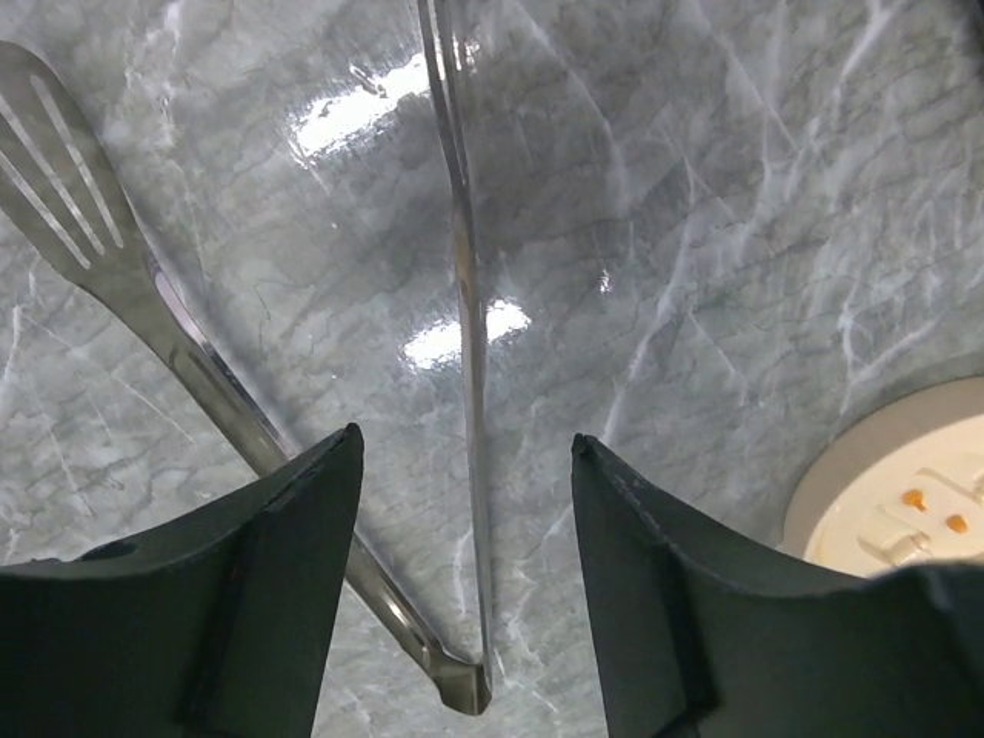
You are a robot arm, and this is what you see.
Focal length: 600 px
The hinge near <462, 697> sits 6.2 in from the gripper's fingertips.
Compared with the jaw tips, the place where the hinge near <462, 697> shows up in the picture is lower.
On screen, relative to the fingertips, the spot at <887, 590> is lower.
